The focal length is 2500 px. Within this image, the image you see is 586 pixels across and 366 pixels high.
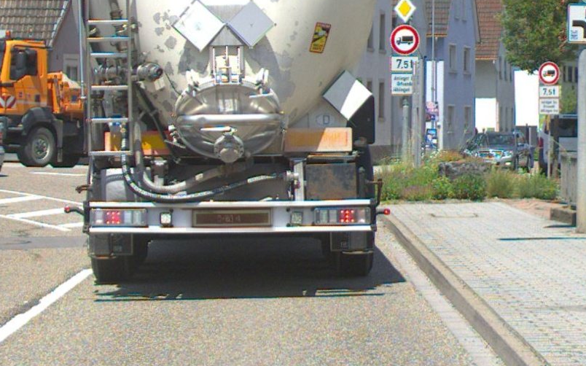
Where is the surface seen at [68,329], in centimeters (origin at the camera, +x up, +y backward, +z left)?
(-104, -1779, 160)

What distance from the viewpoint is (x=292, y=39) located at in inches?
774

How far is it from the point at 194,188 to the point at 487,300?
9.08 ft

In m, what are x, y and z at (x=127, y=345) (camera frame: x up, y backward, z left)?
(-1.07, -16.59, 1.10)

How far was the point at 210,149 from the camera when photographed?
20.0 m

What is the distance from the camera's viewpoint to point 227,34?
1950 centimetres

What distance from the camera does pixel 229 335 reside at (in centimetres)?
1723

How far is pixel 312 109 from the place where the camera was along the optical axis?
65.4 feet

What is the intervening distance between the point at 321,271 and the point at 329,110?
384 cm

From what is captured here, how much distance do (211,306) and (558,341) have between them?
5185 millimetres

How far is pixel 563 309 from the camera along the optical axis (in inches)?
688

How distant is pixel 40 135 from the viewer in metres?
59.0

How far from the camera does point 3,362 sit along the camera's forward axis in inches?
608

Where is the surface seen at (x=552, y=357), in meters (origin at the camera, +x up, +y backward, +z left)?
(-1.00, -14.32, -1.49)

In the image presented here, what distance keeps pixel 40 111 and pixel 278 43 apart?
128 ft

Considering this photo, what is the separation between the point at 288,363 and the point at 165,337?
2039 mm

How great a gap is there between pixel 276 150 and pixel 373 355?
15.5 feet

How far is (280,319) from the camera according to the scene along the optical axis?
18.4 meters
